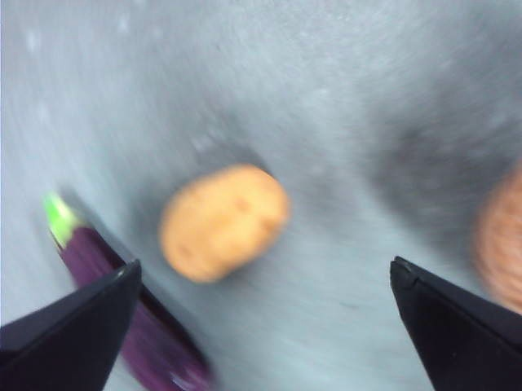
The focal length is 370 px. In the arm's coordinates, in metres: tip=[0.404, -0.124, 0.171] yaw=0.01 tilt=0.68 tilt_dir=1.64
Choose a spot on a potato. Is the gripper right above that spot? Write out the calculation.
Potato: at (222, 222)
Going straight down, the gripper lands at: (278, 296)
Error right in the image: about -0.035 m
Error up in the image: about 0.042 m
Image right, in the arm's axes = (cos(yaw), sin(yaw)) = (cos(0.01), sin(0.01)) = (1.000, 0.010)
Image up, in the arm's axes = (-sin(yaw), cos(yaw)) = (-0.010, 1.000)
Move = error right * image right + error up * image up = -0.035 * (1.000, 0.010) + 0.042 * (-0.010, 1.000) = (-0.035, 0.042) m
Target = tip + move = (0.404, -0.124) + (-0.035, 0.042) = (0.369, -0.082) m
Distance to move = sqrt((-0.035)^2 + 0.042^2) = 0.055 m
Lined up (within 0.02 m)? 0.055 >= 0.02, so no
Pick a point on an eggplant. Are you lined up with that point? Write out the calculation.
Eggplant: at (153, 340)
Going straight down, the gripper lands at: (278, 296)
Error right in the image: about -0.080 m
Error up in the image: about -0.029 m
Image right, in the arm's axes = (cos(yaw), sin(yaw)) = (cos(0.01), sin(0.01)) = (1.000, 0.010)
Image up, in the arm's axes = (-sin(yaw), cos(yaw)) = (-0.010, 1.000)
Move = error right * image right + error up * image up = -0.080 * (1.000, 0.010) + (-0.029) * (-0.010, 1.000) = (-0.080, -0.030) m
Target = tip + move = (0.404, -0.124) + (-0.080, -0.030) = (0.324, -0.154) m
Distance to move = sqrt((-0.080)^2 + (-0.030)^2) = 0.085 m
Lined up (within 0.02 m)? 0.085 >= 0.02, so no
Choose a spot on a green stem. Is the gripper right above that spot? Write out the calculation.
Green stem: at (57, 213)
Going straight down, the gripper lands at: (278, 296)
Error right in the image: about -0.159 m
Error up in the image: about 0.058 m
Image right, in the arm's axes = (cos(yaw), sin(yaw)) = (cos(0.01), sin(0.01)) = (1.000, 0.010)
Image up, in the arm's axes = (-sin(yaw), cos(yaw)) = (-0.010, 1.000)
Move = error right * image right + error up * image up = -0.159 * (1.000, 0.010) + 0.058 * (-0.010, 1.000) = (-0.160, 0.056) m
Target = tip + move = (0.404, -0.124) + (-0.160, 0.056) = (0.244, -0.068) m
Distance to move = sqrt((-0.160)^2 + 0.056^2) = 0.170 m
Lined up (within 0.02 m)? 0.170 >= 0.02, so no
